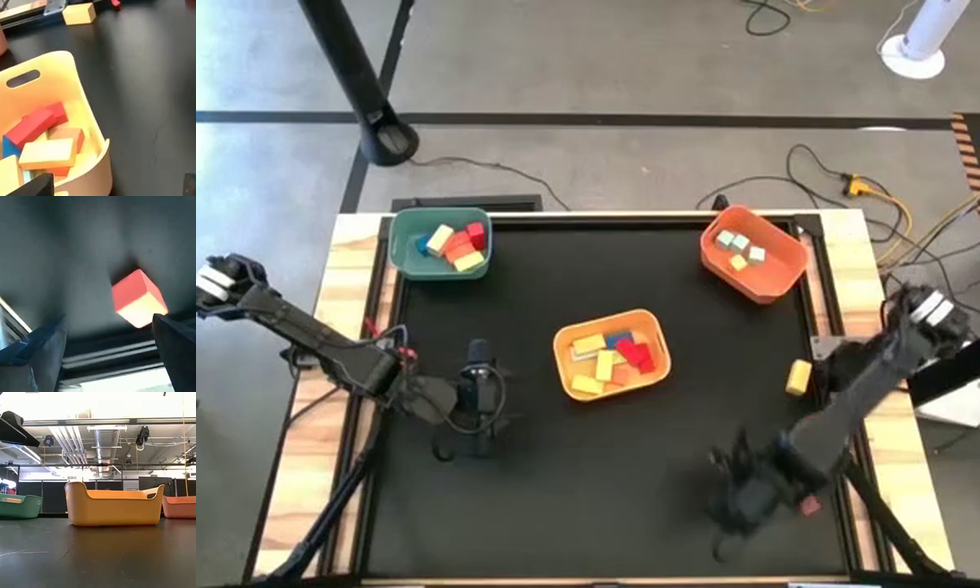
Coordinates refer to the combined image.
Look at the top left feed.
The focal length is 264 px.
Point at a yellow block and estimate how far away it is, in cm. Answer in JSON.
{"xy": [79, 13], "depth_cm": 53.9}
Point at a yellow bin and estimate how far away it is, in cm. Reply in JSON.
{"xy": [29, 152], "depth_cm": 29.4}
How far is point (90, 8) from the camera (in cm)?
54.1
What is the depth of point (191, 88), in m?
0.340
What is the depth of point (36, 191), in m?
0.086
